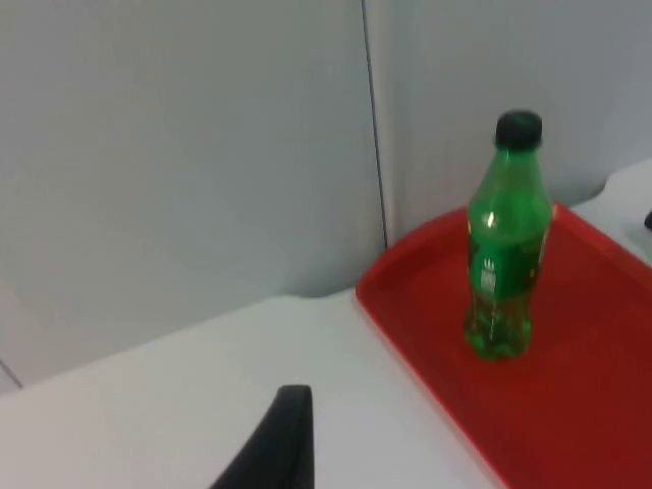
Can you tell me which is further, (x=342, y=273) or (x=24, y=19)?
(x=342, y=273)

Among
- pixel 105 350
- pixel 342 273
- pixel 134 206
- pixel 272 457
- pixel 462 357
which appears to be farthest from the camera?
pixel 342 273

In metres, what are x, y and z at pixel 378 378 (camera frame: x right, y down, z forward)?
(0.044, 0.112, 0.569)

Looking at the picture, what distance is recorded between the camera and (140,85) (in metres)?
0.469

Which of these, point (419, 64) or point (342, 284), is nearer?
point (419, 64)

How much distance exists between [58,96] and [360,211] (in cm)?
29.5

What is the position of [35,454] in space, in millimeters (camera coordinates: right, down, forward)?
(-261, 177, 559)

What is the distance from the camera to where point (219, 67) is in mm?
483

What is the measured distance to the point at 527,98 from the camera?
2.023ft

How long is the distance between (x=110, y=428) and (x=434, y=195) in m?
0.387

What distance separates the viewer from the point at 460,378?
0.554 m

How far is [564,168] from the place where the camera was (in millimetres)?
704

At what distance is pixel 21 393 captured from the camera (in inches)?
24.10

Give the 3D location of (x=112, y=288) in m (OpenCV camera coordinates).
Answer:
(-0.200, 0.031, 0.578)

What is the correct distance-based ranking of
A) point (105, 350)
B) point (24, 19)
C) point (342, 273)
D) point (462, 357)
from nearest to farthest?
1. point (24, 19)
2. point (462, 357)
3. point (105, 350)
4. point (342, 273)

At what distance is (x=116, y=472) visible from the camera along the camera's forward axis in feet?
1.757

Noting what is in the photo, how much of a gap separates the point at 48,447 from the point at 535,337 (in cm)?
45.0

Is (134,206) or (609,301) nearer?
(134,206)

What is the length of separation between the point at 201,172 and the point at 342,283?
0.222 m

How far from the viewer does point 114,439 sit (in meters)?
0.560

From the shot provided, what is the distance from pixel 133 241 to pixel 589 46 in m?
0.464

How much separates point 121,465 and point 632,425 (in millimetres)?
423

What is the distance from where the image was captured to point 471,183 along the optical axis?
0.664m
